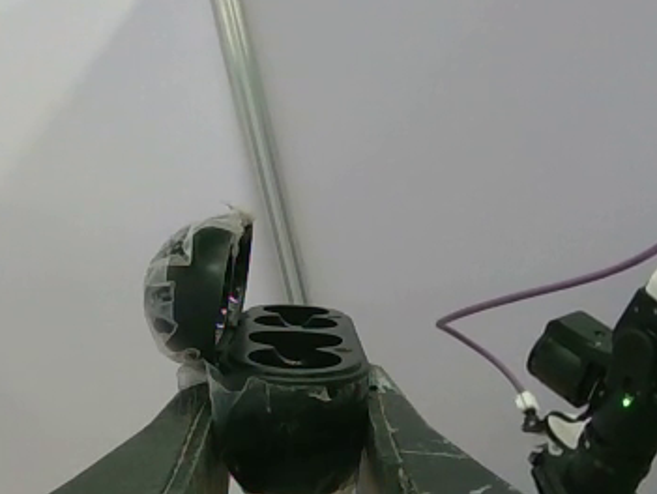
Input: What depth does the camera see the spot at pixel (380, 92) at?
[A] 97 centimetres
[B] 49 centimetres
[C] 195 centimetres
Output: [A]
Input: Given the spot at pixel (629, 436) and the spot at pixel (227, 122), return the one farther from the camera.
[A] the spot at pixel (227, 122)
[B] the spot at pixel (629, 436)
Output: [A]
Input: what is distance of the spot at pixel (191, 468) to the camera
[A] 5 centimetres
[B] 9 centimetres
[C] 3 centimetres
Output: [B]
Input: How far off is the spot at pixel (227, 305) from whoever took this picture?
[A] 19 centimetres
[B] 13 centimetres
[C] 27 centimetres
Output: [B]
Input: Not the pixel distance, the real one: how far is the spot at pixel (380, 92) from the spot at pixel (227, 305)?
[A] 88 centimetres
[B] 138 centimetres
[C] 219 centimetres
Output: [A]
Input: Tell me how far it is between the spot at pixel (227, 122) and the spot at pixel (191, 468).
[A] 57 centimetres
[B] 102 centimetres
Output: [B]
